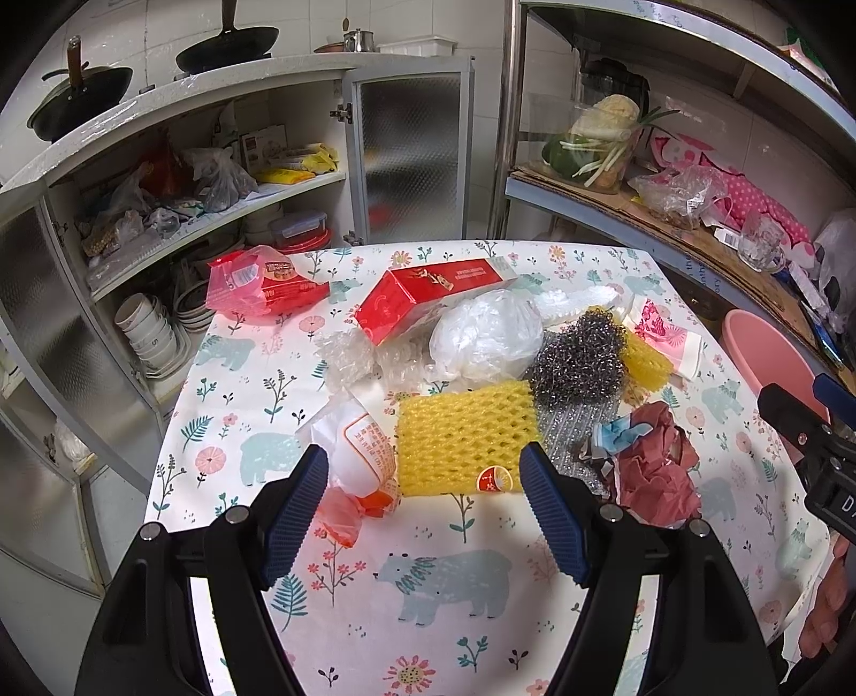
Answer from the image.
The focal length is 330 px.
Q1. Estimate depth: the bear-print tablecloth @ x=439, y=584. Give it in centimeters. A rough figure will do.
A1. It's about 13 centimeters away.

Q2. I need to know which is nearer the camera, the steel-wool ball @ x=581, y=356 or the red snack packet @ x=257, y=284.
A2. The steel-wool ball is in front.

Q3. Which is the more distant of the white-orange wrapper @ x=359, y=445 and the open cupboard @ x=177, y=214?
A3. My answer is the open cupboard.

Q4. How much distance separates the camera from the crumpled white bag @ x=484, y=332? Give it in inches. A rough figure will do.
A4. 7 inches or so.

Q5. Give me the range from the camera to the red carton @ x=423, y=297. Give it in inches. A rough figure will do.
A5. I'd estimate 6 inches.

